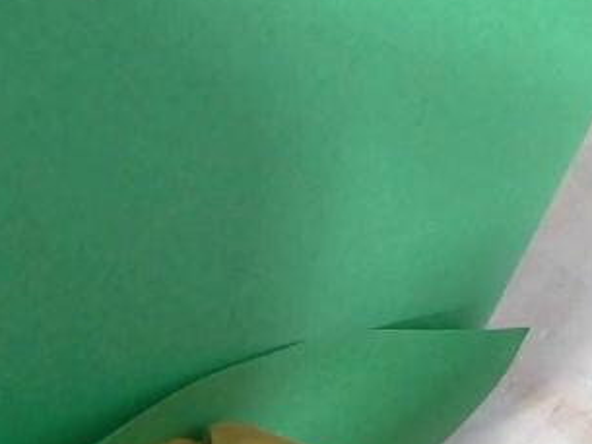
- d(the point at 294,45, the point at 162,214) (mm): 21
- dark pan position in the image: not in this picture
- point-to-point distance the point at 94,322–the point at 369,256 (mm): 43
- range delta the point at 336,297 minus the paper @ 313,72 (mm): 25
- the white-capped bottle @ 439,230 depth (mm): no white-capped bottle in this image
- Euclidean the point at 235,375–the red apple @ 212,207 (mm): no red apple visible
